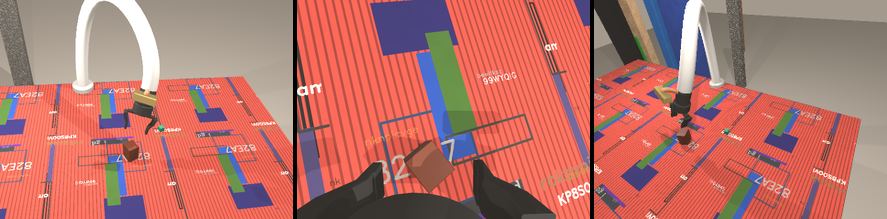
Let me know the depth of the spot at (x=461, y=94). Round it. 28 centimeters
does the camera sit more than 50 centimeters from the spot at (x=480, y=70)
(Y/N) N
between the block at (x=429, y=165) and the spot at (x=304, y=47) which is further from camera the spot at (x=304, y=47)
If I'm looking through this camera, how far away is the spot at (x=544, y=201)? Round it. 28 centimeters
